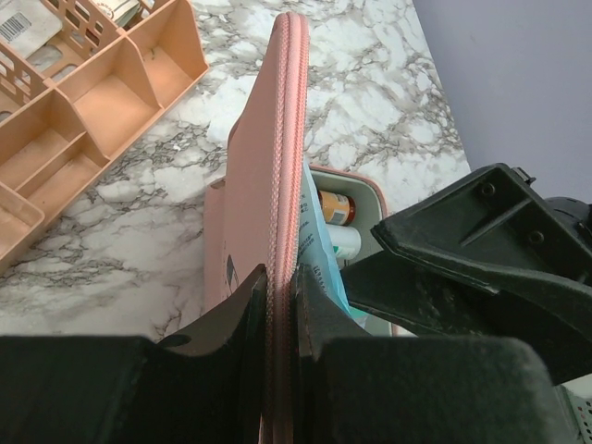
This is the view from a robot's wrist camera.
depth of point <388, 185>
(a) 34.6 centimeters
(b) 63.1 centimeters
(b)
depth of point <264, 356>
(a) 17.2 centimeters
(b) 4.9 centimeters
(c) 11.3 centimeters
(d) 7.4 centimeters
(c)
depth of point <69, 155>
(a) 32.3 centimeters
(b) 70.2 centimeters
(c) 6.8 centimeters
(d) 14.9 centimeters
(a)
